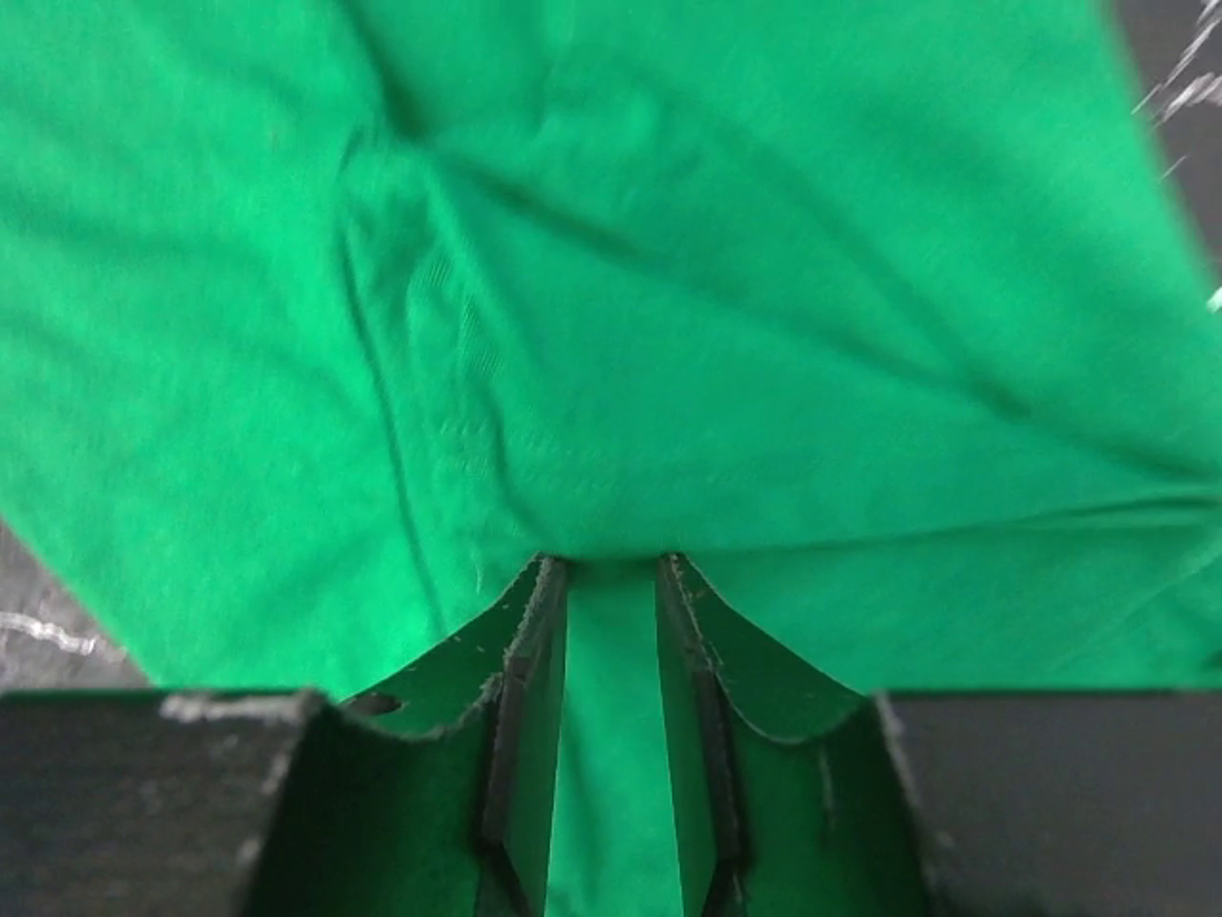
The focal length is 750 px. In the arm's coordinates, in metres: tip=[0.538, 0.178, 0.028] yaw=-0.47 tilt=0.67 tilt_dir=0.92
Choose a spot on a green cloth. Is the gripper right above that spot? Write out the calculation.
Green cloth: at (401, 297)
Spot straight below the gripper: (606, 554)
Offset right in the image ≈ -0.038 m
Offset up in the image ≈ 0.053 m
Image right, in the arm's axes = (cos(yaw), sin(yaw)) = (cos(-0.47), sin(-0.47)) = (0.892, -0.453)
Image up, in the arm's axes = (-sin(yaw), cos(yaw)) = (0.453, 0.892)
Move = offset right × image right + offset up × image up = -0.038 × (0.892, -0.453) + 0.053 × (0.453, 0.892) = (-0.010, 0.064) m
Target = tip + move = (0.538, 0.178) + (-0.010, 0.064) = (0.528, 0.242) m
Length of the move = √((-0.010)² + 0.064²) = 0.065 m
Lined up (within 0.02 m)? 0.065 ≥ 0.02, so no
